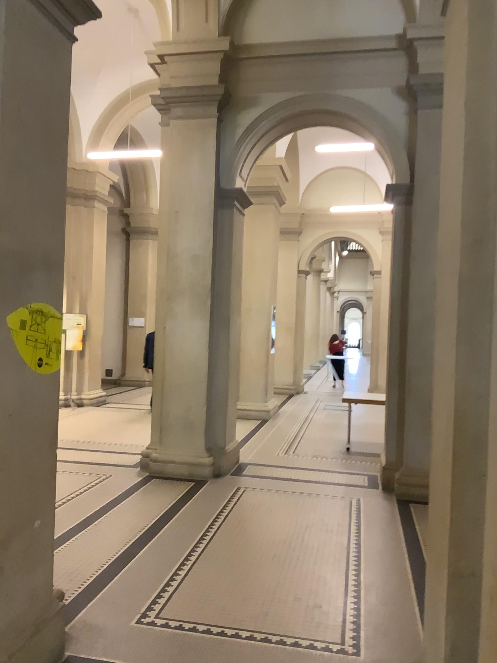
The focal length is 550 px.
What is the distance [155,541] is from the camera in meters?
4.18

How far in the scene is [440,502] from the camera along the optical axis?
1.91 metres

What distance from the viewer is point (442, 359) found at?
6.15ft

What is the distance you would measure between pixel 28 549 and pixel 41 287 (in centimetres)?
116

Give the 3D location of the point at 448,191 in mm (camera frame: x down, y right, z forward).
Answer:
(-451, 681, 1879)

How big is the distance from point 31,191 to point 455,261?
1751 millimetres

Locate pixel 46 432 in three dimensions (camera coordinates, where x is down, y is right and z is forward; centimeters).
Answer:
(50, -93, 255)

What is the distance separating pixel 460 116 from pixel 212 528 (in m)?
3.65

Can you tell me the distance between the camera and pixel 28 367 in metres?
2.39

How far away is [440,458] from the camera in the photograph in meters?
1.89

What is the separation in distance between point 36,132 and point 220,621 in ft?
8.87

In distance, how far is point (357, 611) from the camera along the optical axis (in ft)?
10.7

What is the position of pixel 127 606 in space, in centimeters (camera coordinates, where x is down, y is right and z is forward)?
(164, -70, 322)

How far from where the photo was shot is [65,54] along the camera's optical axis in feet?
8.48

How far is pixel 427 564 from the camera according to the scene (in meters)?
2.13

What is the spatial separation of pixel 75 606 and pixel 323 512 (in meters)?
2.41

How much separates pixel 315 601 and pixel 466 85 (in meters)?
2.92

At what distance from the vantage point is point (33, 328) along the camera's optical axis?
2391mm
